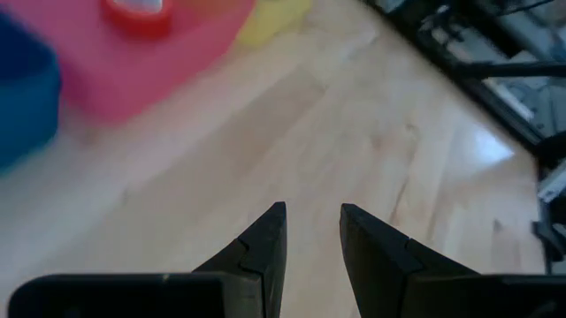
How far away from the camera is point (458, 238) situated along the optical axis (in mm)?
331

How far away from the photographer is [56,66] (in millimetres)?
151

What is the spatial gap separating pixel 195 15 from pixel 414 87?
0.351m

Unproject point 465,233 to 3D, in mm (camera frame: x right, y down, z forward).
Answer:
(216, 86, 340)

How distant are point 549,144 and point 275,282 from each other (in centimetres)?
66.7

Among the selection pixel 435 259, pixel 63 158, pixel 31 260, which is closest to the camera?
pixel 435 259

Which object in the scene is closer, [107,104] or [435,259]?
[435,259]

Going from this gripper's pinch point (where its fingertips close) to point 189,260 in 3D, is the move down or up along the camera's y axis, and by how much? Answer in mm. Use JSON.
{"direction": "down", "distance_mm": 49}

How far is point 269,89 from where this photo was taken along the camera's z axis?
313mm

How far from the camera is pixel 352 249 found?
9.1 cm

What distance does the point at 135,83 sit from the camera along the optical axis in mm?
197

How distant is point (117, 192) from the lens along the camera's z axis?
197 millimetres

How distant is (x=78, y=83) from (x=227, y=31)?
0.441 feet

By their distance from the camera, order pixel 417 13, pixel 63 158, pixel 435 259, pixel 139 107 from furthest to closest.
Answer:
pixel 417 13, pixel 139 107, pixel 63 158, pixel 435 259

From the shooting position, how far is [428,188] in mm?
351

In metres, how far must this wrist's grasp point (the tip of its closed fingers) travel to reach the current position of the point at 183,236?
0.128

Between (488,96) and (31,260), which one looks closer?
(31,260)

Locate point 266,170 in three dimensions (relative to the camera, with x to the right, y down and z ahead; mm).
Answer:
(-17, 8, 260)

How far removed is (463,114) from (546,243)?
0.748 ft

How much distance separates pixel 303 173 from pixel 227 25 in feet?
0.493

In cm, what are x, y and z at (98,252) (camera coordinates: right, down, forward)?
(-11.6, 5.6, 17.6)

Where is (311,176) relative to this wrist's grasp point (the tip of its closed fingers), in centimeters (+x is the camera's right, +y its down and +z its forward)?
(1.6, -0.5, 17.0)

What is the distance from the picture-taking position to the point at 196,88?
271 mm

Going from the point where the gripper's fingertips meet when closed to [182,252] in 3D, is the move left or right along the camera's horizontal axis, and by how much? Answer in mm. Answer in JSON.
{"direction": "left", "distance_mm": 81}

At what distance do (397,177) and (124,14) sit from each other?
322 millimetres

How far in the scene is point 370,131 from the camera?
35.6 cm

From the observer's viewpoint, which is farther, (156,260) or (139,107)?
(139,107)
